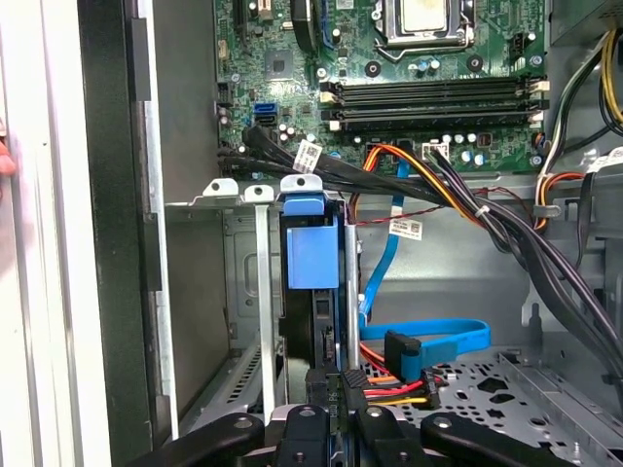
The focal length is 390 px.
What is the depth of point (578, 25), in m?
0.261
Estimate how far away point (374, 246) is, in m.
0.320
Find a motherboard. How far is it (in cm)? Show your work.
Pixel: (347, 77)
Endpoints: (218, 86), (548, 86)
Span in pixels = 548 − 218 = 330 px
True span ≈ 23.9 cm
Distance from the camera = focal length × true span / span in pixels = 390 × 23.9 / 330 = 28.2 cm
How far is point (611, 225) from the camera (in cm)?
21.9
